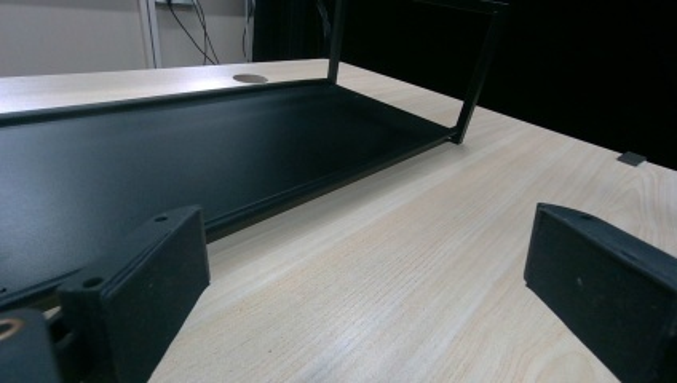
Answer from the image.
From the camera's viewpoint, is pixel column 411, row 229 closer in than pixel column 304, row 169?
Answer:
yes
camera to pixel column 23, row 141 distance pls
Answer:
252 mm
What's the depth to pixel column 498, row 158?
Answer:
365 mm
